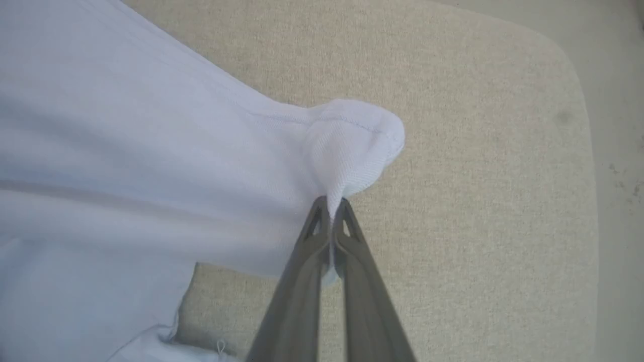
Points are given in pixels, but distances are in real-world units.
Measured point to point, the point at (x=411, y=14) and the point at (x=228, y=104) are 198 mm apart.
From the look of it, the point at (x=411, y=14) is 237 mm from the camera.
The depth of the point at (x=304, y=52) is 205 mm.
